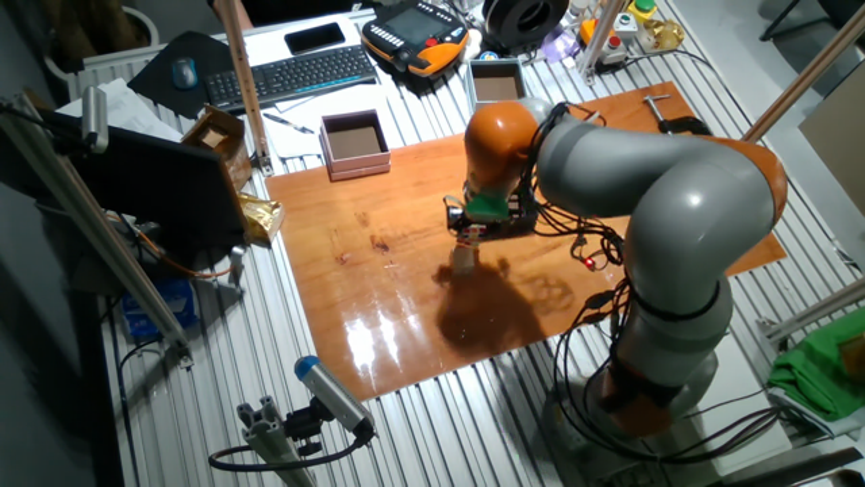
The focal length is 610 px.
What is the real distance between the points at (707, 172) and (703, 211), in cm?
5.8
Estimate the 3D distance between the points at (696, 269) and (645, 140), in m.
0.21
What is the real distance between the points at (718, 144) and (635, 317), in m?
0.27
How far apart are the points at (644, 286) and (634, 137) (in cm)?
20.9
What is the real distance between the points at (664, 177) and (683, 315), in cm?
18.4
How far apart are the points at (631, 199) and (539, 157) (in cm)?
14.6
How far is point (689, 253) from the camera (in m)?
0.68
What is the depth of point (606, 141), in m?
0.83
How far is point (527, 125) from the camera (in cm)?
99.1
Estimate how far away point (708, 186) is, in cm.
69.4
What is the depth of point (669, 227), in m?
0.69
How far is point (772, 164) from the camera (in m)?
0.71
